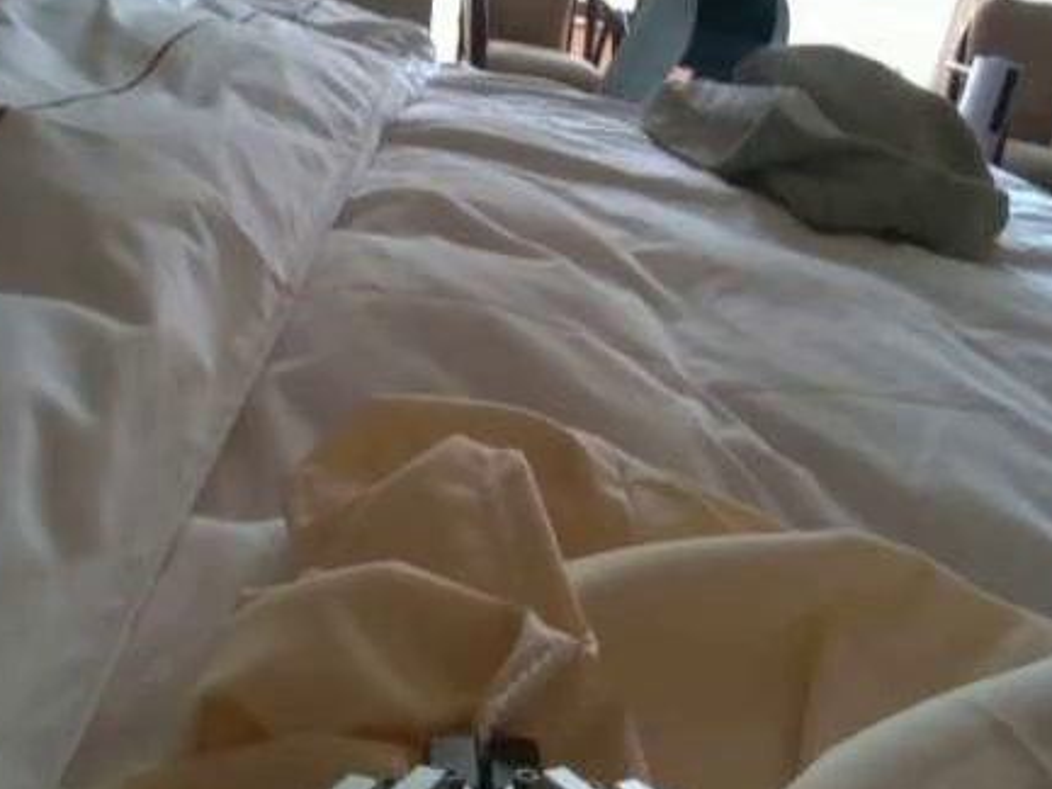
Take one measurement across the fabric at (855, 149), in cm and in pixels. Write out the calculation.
Actual span: about 38.5 cm
Edge pixels: (731, 85), (1003, 226)
Apparent span = sqrt((1003 - 731)^2 + (226 - 85)^2) = 306 px
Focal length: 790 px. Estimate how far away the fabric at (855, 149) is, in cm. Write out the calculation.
Depth = focal length * actual span / apparent span = 790 * 38.5 / 306 = 99.4 cm
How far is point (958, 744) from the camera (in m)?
0.215
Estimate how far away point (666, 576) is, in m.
0.274
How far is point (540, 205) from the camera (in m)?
0.706
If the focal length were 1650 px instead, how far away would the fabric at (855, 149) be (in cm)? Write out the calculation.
Depth = focal length * actual span / apparent span = 1650 * 38.5 / 306 = 207.6 cm
